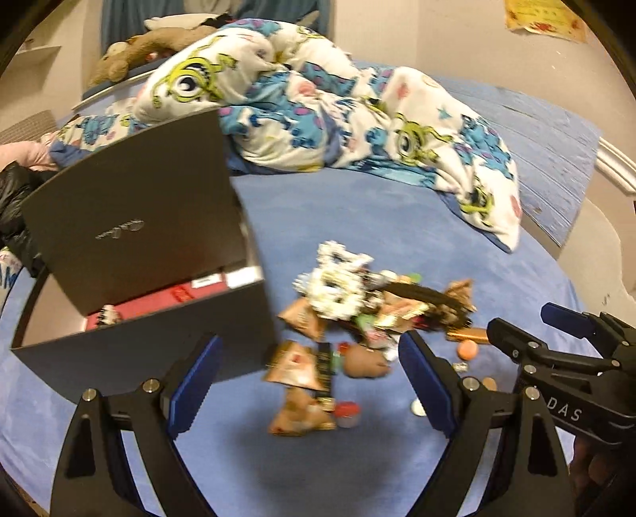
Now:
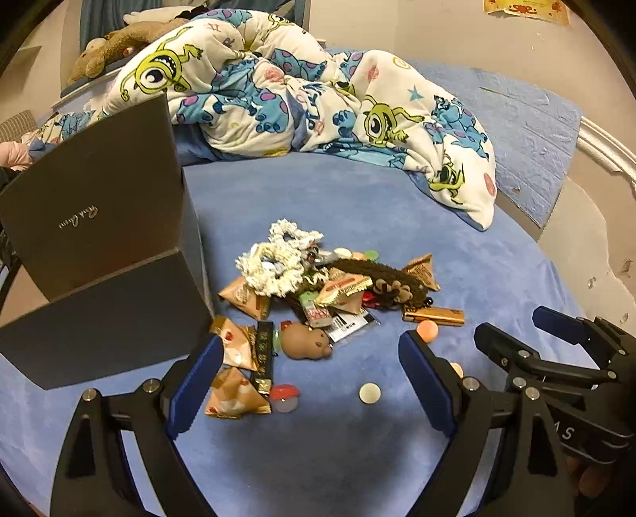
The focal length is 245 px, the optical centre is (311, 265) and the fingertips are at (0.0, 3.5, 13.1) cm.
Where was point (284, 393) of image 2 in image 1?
[347, 410]
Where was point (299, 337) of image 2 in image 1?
[361, 358]
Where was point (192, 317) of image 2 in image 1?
[257, 341]
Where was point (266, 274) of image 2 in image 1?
[329, 298]
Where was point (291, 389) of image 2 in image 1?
[354, 406]
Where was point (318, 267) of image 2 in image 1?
[371, 290]
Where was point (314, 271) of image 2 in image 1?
[369, 294]
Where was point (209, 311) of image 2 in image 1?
[274, 335]
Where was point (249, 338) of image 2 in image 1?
[314, 359]
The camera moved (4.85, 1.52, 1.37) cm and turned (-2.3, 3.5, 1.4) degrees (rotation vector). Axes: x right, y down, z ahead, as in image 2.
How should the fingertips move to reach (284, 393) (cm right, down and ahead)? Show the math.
In image 1: (347, 410)
Lens distortion: too large to triangulate
Depth ~ 19.0 cm
Right of the camera ~ -2.4 cm
Down from the camera ~ 11.0 cm
From the fingertips = (right, down, depth) - fingertips = (-2.4, 11.0, 19.0) - (0.0, 3.5, 13.1) = (-2.4, 7.5, 5.9) cm
Between the fingers? no
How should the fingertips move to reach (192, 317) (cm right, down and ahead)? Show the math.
In image 1: (257, 341)
Lens distortion: too large to triangulate
Depth ~ 19.2 cm
Right of the camera ~ -10.4 cm
Down from the camera ~ 4.5 cm
From the fingertips = (right, down, depth) - fingertips = (-10.4, 4.5, 19.2) - (0.0, 3.5, 13.1) = (-10.4, 1.0, 6.1) cm
Between the fingers? no
